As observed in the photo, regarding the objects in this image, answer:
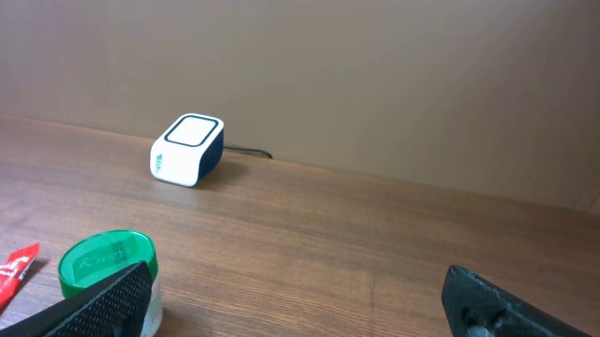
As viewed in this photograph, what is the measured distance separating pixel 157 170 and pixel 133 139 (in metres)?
0.205

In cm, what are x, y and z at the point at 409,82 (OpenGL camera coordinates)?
(20.0, 15.2, -54.3)

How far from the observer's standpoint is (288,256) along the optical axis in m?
0.375

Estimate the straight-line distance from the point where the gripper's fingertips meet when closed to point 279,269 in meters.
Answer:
0.274

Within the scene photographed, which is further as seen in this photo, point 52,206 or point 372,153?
point 372,153

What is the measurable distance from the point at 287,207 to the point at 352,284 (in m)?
0.169

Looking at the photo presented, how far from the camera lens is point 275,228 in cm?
42.4

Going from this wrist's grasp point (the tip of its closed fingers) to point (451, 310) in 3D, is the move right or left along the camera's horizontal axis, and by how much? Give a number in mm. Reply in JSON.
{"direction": "right", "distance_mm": 46}

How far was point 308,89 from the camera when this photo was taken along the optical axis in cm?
57.5

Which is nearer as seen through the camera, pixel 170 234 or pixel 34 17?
pixel 170 234

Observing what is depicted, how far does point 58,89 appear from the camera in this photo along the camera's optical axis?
653 mm

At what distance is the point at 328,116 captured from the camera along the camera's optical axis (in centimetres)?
59.1

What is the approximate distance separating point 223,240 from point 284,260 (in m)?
0.084

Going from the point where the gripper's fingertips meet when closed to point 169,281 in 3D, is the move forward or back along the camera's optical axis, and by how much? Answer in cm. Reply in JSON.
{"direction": "forward", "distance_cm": 22.5}

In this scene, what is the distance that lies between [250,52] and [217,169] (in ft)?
0.741

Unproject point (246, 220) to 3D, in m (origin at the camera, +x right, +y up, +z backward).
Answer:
(-0.073, -0.076, -0.435)

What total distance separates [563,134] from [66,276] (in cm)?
73.1

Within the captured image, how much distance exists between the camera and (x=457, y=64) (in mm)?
519

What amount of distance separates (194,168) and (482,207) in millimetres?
512

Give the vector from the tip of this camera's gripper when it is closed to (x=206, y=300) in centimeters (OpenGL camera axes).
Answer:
(-9.1, -9.9, -20.9)

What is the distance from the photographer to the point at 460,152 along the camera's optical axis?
0.581m

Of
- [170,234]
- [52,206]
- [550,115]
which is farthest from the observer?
[550,115]

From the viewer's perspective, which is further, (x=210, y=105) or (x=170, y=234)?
(x=210, y=105)

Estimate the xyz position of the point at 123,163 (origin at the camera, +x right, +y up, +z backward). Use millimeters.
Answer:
(-314, 7, -546)

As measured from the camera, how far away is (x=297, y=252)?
0.384 meters

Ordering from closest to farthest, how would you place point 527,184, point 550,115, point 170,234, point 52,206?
point 170,234 → point 52,206 → point 550,115 → point 527,184

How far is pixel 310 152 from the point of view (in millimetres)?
628
